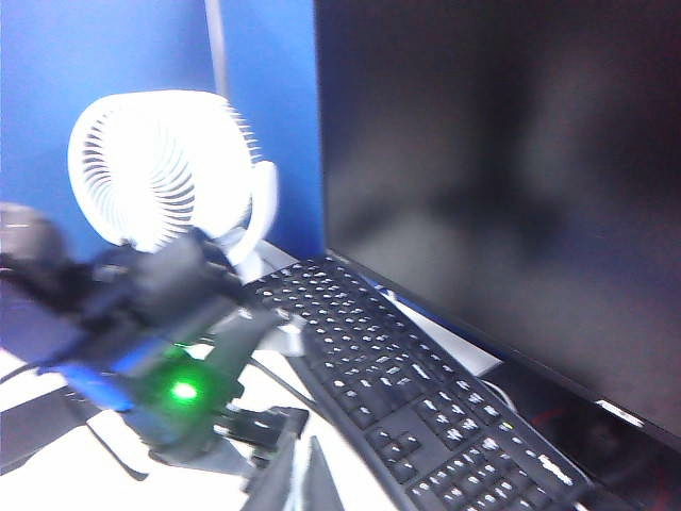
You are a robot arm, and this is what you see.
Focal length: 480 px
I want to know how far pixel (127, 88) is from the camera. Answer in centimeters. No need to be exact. Around 67 cm.
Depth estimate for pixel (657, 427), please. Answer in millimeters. I'd estimate 338 mm.
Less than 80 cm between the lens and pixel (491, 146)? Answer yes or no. yes
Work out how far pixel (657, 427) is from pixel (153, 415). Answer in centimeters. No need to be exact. It's about 34 cm.
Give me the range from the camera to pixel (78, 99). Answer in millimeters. I'd say 626 mm.
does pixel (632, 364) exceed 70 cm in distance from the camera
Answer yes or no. no
